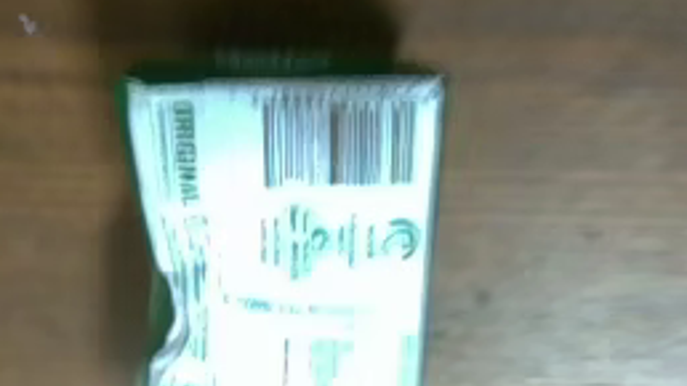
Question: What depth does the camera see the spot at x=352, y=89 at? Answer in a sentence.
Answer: The z-distance from the camera to the spot at x=352, y=89 is 13.8 cm.

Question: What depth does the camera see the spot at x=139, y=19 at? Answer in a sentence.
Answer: The z-distance from the camera to the spot at x=139, y=19 is 16.5 cm.

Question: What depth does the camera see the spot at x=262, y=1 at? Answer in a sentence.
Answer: The z-distance from the camera to the spot at x=262, y=1 is 16.5 cm.

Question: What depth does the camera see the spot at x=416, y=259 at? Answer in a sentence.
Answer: The z-distance from the camera to the spot at x=416, y=259 is 14.9 cm.

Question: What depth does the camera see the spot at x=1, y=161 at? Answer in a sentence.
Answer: The z-distance from the camera to the spot at x=1, y=161 is 17.1 cm.

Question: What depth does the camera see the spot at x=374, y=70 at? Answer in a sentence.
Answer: The z-distance from the camera to the spot at x=374, y=70 is 15.1 cm.

